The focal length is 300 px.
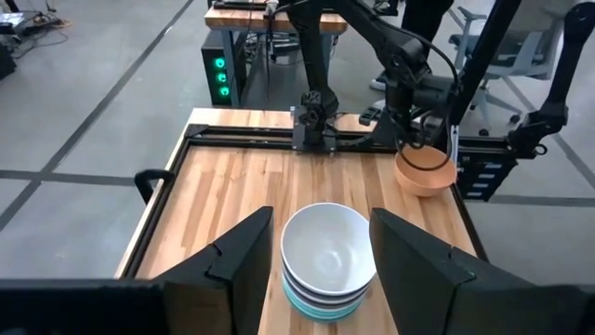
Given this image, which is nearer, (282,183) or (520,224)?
(282,183)

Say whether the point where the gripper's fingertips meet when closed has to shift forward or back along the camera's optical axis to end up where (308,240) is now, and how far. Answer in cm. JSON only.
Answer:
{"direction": "forward", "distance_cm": 40.1}

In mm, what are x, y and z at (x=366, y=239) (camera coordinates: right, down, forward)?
(111, 114, 496)

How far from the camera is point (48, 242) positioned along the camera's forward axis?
162.7 centimetres

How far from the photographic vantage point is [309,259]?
1.628 feet

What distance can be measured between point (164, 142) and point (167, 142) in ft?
0.091

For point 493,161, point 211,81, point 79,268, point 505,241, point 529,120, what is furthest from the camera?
point 211,81

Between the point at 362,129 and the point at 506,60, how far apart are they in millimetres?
1786

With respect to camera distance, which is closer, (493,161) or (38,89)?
(493,161)

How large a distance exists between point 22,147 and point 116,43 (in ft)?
5.830

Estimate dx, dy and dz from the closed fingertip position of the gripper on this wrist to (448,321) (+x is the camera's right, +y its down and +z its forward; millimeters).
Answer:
(21, 13, -47)

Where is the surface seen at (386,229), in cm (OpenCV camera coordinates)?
(2.6, 1.8, 9.0)

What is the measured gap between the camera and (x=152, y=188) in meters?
0.782

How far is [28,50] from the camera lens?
3.198m

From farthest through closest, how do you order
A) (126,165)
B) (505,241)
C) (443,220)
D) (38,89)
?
(38,89) → (126,165) → (505,241) → (443,220)

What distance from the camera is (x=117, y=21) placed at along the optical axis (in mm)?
3815

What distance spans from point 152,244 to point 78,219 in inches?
57.06

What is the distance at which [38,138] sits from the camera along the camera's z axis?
7.328 ft

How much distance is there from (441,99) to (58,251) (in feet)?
6.385

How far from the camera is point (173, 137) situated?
7.490ft

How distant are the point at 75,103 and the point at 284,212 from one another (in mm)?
2722

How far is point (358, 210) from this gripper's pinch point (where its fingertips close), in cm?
65.1

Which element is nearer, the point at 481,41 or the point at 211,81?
the point at 481,41

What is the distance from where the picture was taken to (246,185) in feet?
2.589

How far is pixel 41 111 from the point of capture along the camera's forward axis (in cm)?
247.9

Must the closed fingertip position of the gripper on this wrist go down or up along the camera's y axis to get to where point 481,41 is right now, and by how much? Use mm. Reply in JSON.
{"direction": "up", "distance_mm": 299}

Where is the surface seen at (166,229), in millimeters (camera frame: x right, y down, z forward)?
(-306, 136, 691)
